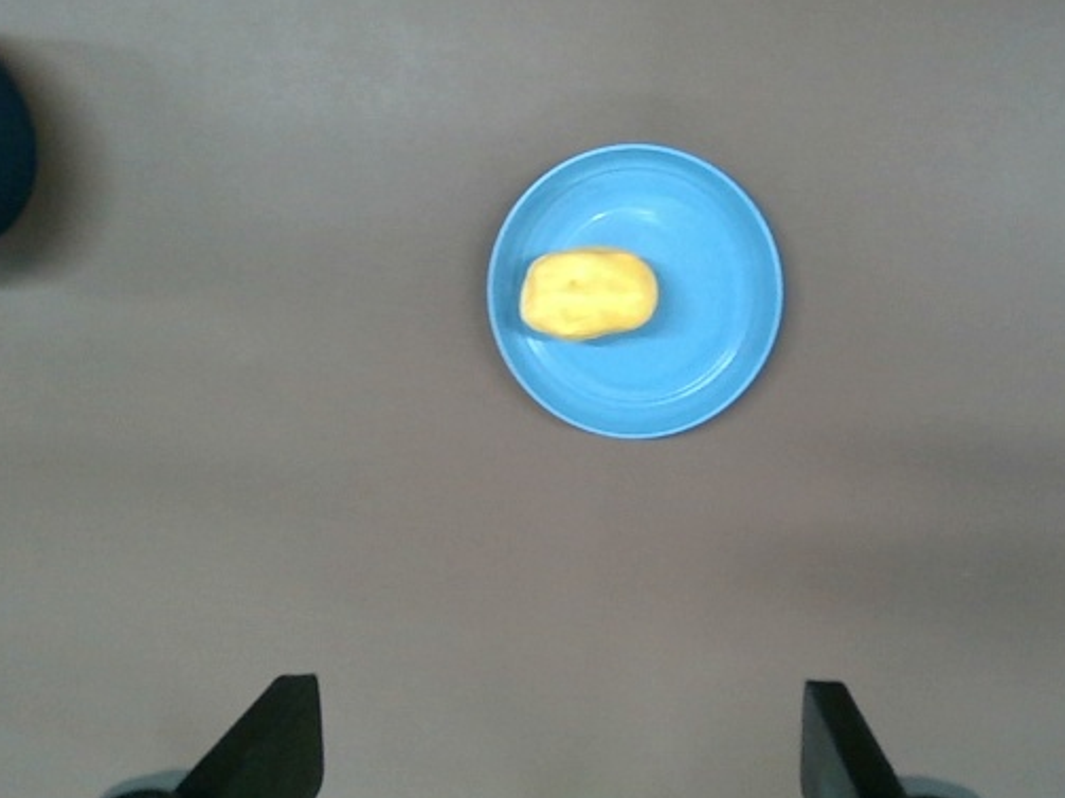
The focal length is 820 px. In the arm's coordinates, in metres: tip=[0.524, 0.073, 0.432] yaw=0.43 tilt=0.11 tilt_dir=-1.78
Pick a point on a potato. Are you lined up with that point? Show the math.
Potato: pixel (583, 293)
Where the gripper would land: (641, 361)
Error right in the picture ≈ -0.035 m
Error up in the picture ≈ 0.053 m
Picture right, in the arm's axes = (cos(yaw), sin(yaw)) = (cos(0.43), sin(0.43)) = (0.909, 0.417)
Picture up, in the arm's axes = (-sin(yaw), cos(yaw)) = (-0.417, 0.909)
Move = error right · picture right + error up · picture up = -0.035 · (0.909, 0.417) + 0.053 · (-0.417, 0.909) = (-0.054, 0.034) m
Goal = tip + move = (0.524, 0.073) + (-0.054, 0.034) = (0.470, 0.107) m
Distance to move = √((-0.054)² + 0.034²) = 0.064 m
Lined up (within 0.02 m)? 0.064 ≥ 0.02, so no
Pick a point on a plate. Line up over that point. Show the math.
Plate: pixel (653, 202)
Where the gripper would land: (641, 361)
Error right in the picture ≈ 0.009 m
Error up in the picture ≈ 0.110 m
Picture right, in the arm's axes = (cos(yaw), sin(yaw)) = (cos(0.43), sin(0.43)) = (0.909, 0.417)
Picture up, in the arm's axes = (-sin(yaw), cos(yaw)) = (-0.417, 0.909)
Move = error right · picture right + error up · picture up = 0.009 · (0.909, 0.417) + 0.110 · (-0.417, 0.909) = (-0.038, 0.104) m
Goal = tip + move = (0.524, 0.073) + (-0.038, 0.104) = (0.486, 0.177) m
Distance to move = √((-0.038)² + 0.104²) = 0.111 m
Already lined up (within 0.02 m)? 0.111 ≥ 0.02, so no
